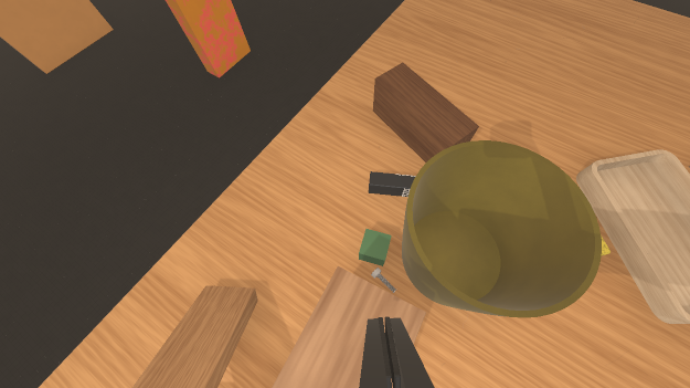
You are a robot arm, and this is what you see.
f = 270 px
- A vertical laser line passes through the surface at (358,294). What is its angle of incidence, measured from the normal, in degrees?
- 0°
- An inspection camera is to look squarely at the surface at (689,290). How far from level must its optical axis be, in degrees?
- 90°
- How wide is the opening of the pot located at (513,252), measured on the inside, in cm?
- 13 centimeters
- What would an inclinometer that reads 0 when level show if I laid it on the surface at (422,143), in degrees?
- 90°
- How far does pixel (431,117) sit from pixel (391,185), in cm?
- 9 centimeters
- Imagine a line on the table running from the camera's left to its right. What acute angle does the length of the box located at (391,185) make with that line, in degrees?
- 8°
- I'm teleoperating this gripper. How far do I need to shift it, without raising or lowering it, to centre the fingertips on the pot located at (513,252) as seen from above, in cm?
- 12 centimeters
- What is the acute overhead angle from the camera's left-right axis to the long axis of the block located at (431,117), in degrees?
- 54°
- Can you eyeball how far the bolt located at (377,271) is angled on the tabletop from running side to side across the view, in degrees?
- 46°
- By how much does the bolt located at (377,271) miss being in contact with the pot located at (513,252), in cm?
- 2 centimeters
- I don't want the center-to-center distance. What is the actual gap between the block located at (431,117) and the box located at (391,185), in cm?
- 3 centimeters
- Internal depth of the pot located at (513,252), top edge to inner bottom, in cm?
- 11 centimeters
